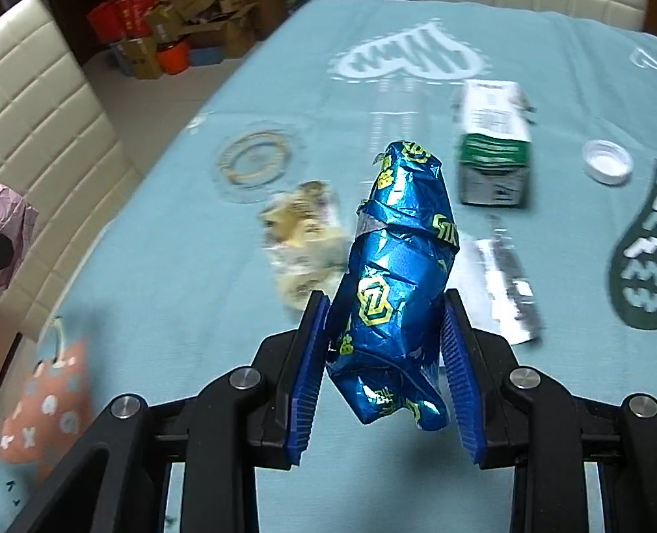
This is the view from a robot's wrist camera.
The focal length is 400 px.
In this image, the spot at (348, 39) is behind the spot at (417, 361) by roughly 12.5 inches.
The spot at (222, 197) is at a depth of 12.2 inches.
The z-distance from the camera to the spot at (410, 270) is 4.0 inches.
